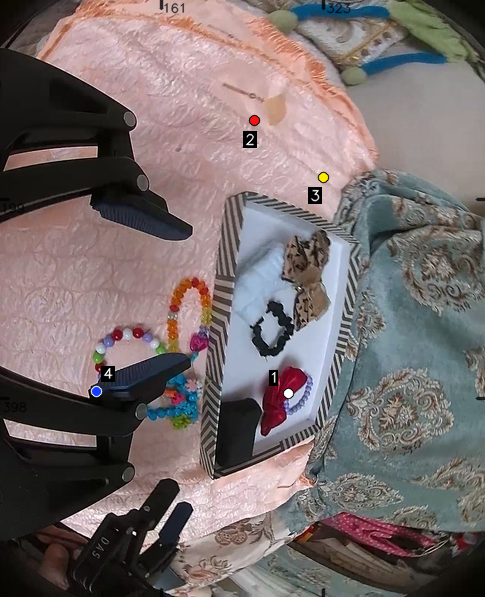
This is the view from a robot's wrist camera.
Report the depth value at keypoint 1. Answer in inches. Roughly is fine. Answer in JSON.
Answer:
{"answer_in": 11}
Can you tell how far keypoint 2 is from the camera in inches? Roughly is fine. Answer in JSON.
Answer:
{"answer_in": 9}
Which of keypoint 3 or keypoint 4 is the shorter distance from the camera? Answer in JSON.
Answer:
{"answer": "keypoint 4"}
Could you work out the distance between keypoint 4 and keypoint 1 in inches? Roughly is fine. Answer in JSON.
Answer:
{"answer_in": 10}
